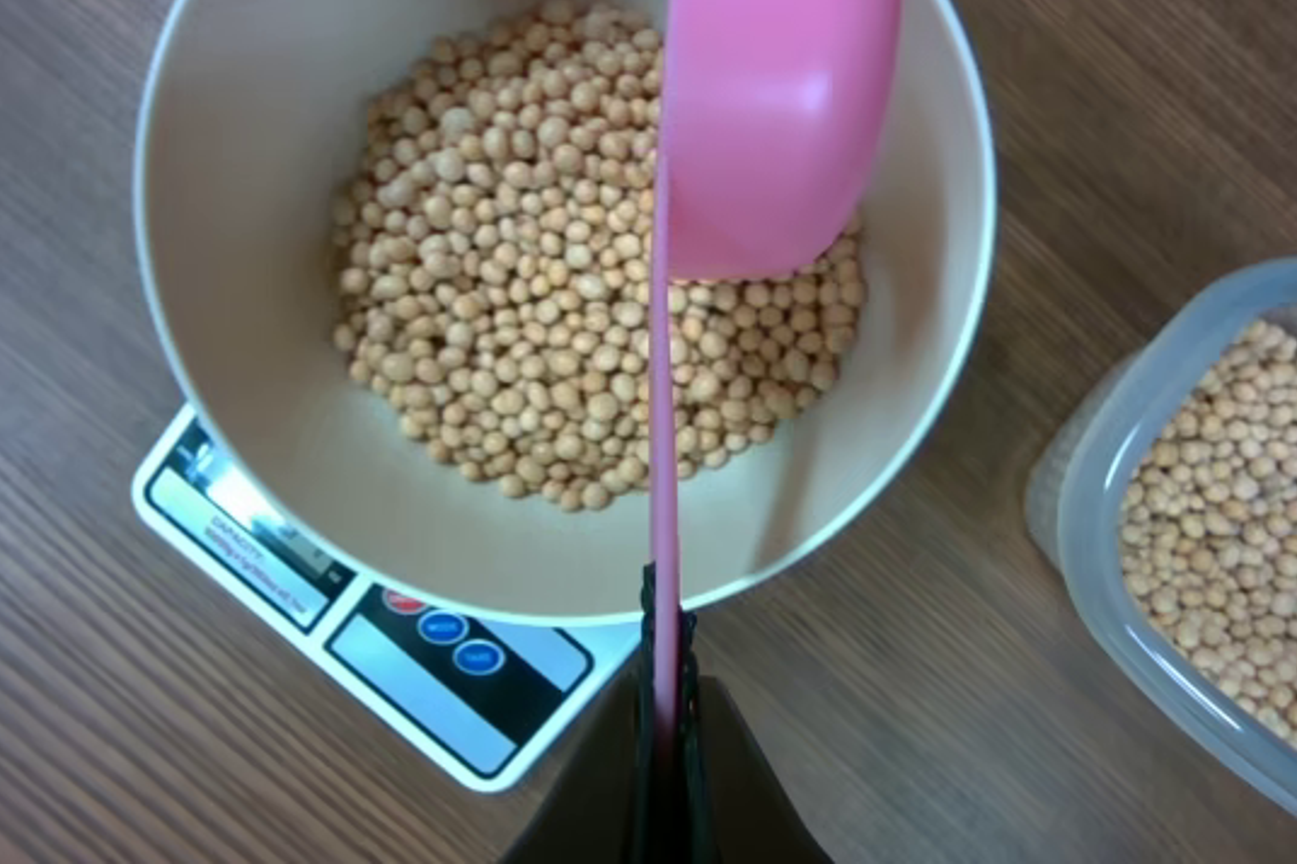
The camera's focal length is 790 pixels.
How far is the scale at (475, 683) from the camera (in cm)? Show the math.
True span ≈ 15.1 cm
Opposite edges: (133, 502), (575, 715)
Apparent span = sqrt((575 - 133)^2 + (715 - 502)^2) = 491 px
Distance from the camera = focal length * true span / apparent span = 790 * 15.1 / 491 = 24.3 cm
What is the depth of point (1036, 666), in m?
0.259
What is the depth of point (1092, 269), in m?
0.256
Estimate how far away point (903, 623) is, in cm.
25.8
